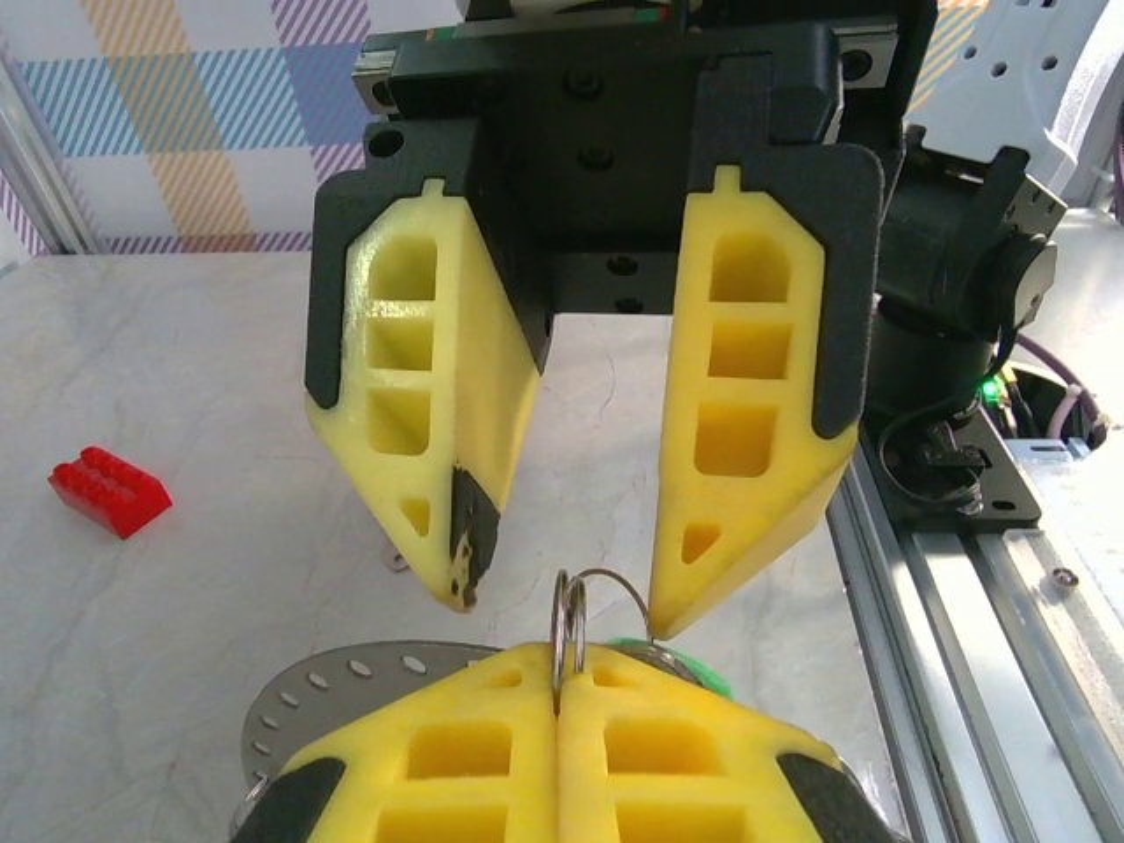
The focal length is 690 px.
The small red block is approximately 1.4 inches in width.
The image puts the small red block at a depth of 14.7 inches.
